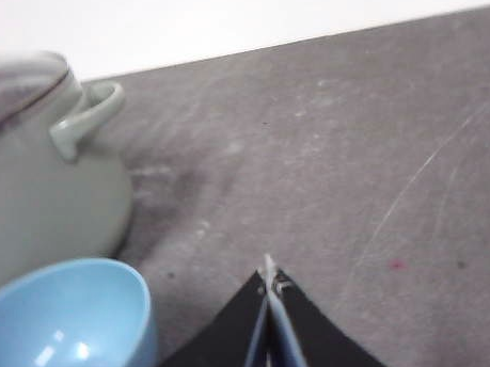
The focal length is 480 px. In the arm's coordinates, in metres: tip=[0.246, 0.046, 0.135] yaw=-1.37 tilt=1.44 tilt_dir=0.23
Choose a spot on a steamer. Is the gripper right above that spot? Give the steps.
Steamer: at (15, 178)
Going straight down, the gripper lands: below the image
Offset right in the image: about -0.156 m
Offset up in the image: about 0.149 m
Image right, in the arm's axes = (cos(yaw), sin(yaw)) = (cos(-1.37), sin(-1.37)) = (0.199, -0.980)
Image up, in the arm's axes = (-sin(yaw), cos(yaw)) = (0.980, 0.199)
Move = offset right * image right + offset up * image up = -0.156 * (0.199, -0.980) + 0.149 * (0.980, 0.199) = (0.115, 0.183) m
Target = tip + move = (0.246, 0.046) + (0.115, 0.183) = (0.361, 0.229) m
Distance to move = sqrt(0.115^2 + 0.183^2) = 0.216 m
Lined up (within 0.02 m)? 0.216 >= 0.02, so no
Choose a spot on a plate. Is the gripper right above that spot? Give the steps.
Plate: at (37, 334)
Going straight down, the gripper lands: below the image
Offset right in the image: about -0.164 m
Offset up in the image: about 0.108 m
Image right, in the arm's axes = (cos(yaw), sin(yaw)) = (cos(-1.37), sin(-1.37)) = (0.199, -0.980)
Image up, in the arm's axes = (-sin(yaw), cos(yaw)) = (0.980, 0.199)
Move = offset right * image right + offset up * image up = -0.164 * (0.199, -0.980) + 0.108 * (0.980, 0.199) = (0.073, 0.182) m
Target = tip + move = (0.246, 0.046) + (0.073, 0.182) = (0.319, 0.228) m
Distance to move = sqrt(0.073^2 + 0.182^2) = 0.196 m
Lined up (within 0.02 m)? 0.196 >= 0.02, so no
